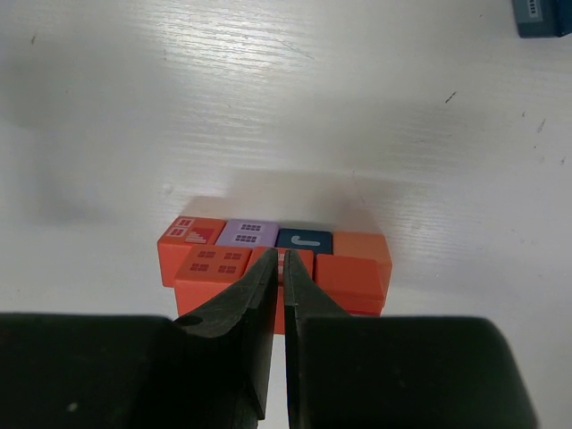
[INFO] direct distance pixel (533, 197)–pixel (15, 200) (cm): 29.5
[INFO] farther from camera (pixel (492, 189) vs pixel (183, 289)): pixel (492, 189)
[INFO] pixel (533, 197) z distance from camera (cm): 18.2
